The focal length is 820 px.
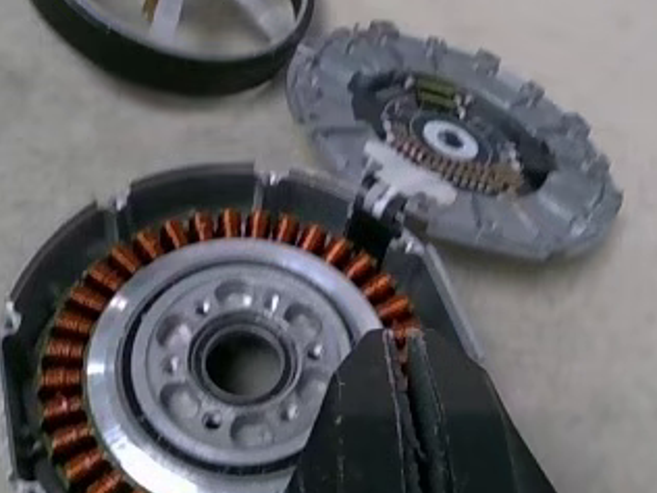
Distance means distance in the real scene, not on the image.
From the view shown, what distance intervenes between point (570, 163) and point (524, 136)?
0.044 feet

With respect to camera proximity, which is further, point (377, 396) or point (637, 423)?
point (637, 423)

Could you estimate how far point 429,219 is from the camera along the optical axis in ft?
0.549

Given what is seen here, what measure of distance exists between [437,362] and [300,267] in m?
0.071

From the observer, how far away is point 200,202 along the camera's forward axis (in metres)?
0.159

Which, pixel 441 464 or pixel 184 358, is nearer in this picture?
pixel 441 464

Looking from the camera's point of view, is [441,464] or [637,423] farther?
[637,423]

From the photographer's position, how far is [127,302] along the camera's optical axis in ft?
0.463

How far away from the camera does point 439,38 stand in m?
0.223

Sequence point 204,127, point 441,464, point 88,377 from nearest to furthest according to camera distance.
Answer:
point 441,464 < point 88,377 < point 204,127

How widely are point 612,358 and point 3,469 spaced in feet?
0.388

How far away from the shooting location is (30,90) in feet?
0.591

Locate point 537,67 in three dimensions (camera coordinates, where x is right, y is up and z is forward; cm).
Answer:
(5.7, 4.9, 22.5)

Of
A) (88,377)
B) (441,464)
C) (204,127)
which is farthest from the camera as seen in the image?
(204,127)

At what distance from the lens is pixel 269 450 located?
5.10 inches

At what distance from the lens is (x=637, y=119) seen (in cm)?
22.0

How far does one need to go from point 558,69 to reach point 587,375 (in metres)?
0.097

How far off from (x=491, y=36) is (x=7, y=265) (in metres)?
0.144

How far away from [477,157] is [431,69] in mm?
28

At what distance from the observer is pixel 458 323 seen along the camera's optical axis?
0.153 metres

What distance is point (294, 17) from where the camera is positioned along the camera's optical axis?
0.212m

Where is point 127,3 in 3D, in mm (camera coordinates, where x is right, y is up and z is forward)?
(-50, 60, 202)

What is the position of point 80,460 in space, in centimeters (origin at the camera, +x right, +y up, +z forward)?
(-3.8, -3.3, 12.4)
